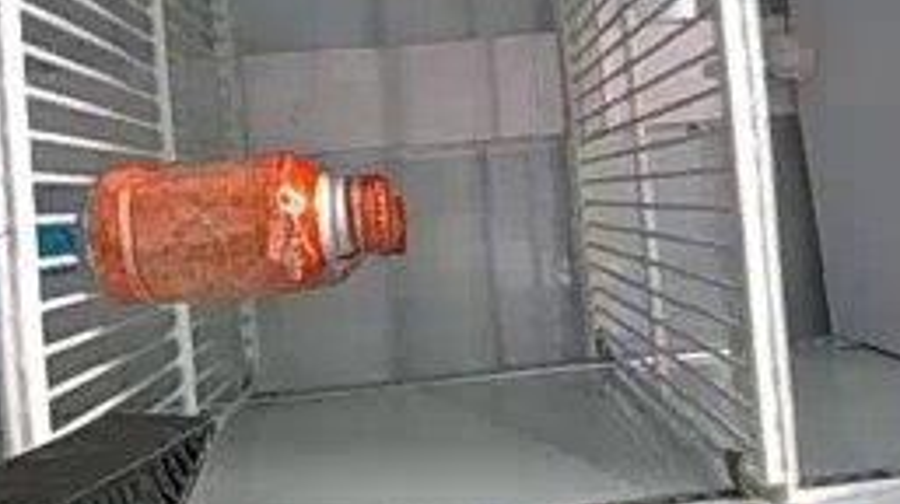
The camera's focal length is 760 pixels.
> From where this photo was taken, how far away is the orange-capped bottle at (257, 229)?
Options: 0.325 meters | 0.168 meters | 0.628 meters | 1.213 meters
0.325 meters
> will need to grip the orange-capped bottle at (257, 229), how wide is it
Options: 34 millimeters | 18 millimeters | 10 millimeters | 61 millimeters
61 millimeters
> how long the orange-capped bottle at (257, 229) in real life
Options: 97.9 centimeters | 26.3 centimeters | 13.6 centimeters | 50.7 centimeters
13.6 centimeters
